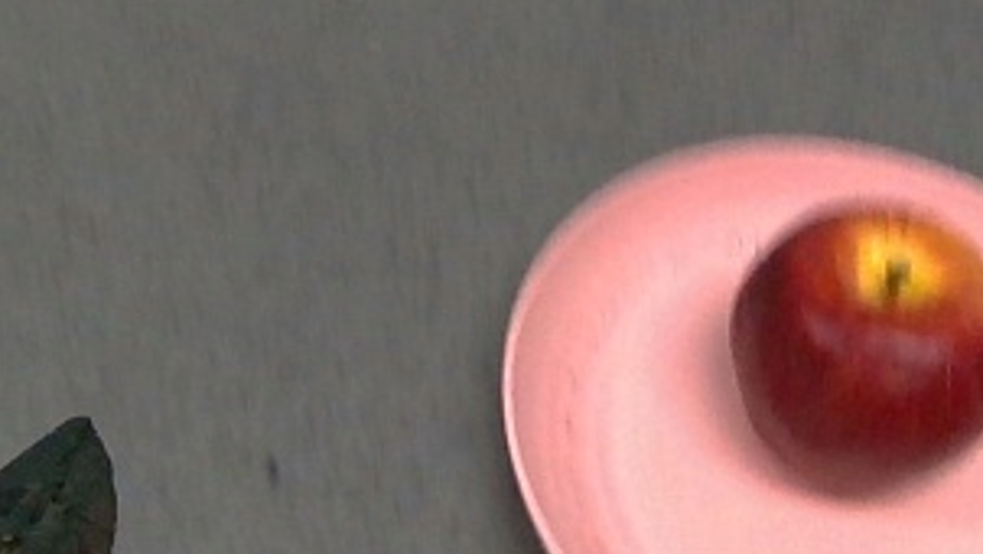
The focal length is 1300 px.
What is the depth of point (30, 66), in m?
0.487
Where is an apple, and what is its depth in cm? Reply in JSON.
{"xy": [870, 320], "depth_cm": 34.4}
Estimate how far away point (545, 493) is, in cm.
36.1
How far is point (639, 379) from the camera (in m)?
0.408
